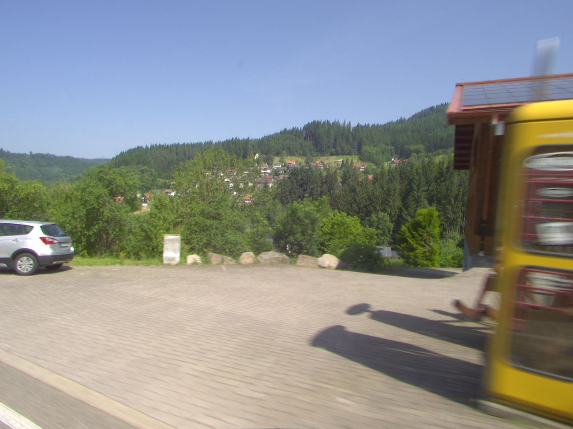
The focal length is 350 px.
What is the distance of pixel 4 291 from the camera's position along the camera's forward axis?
763 centimetres

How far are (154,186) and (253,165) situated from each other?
42.3ft

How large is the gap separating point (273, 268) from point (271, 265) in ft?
2.56

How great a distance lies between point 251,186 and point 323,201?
686 centimetres

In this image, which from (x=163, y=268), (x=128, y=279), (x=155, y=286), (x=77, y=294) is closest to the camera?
(x=77, y=294)

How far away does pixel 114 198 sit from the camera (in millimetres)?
21631

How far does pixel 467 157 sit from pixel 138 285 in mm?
26281

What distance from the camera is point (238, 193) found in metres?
35.8

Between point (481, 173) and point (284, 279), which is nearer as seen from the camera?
point (284, 279)

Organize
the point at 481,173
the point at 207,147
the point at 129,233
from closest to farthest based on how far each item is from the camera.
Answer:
the point at 481,173
the point at 129,233
the point at 207,147

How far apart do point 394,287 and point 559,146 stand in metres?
7.86

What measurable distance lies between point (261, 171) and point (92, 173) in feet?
64.3

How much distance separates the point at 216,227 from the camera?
27073mm

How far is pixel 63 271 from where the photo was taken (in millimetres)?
10855

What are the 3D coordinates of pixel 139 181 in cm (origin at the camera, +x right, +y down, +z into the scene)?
(-885, -189, 2080)

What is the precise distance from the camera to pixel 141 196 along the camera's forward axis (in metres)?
20.5

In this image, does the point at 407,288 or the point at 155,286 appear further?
the point at 407,288

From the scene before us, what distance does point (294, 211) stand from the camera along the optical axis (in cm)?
3348

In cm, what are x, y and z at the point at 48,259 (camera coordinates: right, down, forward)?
(-711, 130, 1017)

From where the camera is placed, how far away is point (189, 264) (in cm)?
1345

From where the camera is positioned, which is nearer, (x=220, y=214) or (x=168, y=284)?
(x=168, y=284)

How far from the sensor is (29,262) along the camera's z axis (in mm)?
10035

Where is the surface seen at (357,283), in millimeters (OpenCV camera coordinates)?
(2068, 1953, 10392)
